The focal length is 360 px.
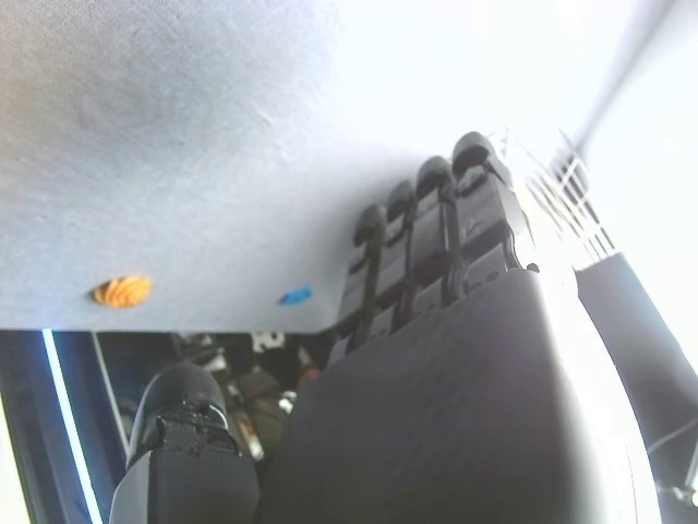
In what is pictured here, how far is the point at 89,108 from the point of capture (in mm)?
156

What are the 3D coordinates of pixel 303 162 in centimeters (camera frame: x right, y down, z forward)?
(-5.1, -8.6, 26.6)

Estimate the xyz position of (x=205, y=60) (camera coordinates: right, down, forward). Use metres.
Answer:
(-0.076, -0.099, 0.162)

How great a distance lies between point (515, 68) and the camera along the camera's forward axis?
0.283 meters

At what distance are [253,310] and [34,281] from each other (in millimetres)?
309

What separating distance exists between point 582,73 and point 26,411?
29.74 inches

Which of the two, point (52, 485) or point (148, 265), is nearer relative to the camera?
point (148, 265)

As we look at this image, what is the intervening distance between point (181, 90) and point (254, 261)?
23.0 centimetres

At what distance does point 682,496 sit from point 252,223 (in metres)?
0.725

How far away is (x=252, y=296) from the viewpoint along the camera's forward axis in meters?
0.481

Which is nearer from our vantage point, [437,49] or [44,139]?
[44,139]

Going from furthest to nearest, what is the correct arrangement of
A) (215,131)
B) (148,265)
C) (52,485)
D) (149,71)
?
1. (52,485)
2. (148,265)
3. (215,131)
4. (149,71)

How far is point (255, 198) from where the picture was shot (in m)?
0.280

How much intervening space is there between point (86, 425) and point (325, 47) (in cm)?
59.5

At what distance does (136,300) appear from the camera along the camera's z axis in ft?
1.027

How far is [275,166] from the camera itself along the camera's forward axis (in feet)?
0.835

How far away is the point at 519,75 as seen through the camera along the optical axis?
297 mm

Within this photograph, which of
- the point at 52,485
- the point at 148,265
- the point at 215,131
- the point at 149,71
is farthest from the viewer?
the point at 52,485

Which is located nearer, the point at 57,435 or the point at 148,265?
the point at 148,265

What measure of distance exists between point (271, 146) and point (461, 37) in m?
0.140

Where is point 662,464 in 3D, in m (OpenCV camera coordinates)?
(0.463, 0.297, 0.563)

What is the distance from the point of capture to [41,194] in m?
0.185

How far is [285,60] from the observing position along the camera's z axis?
0.182m
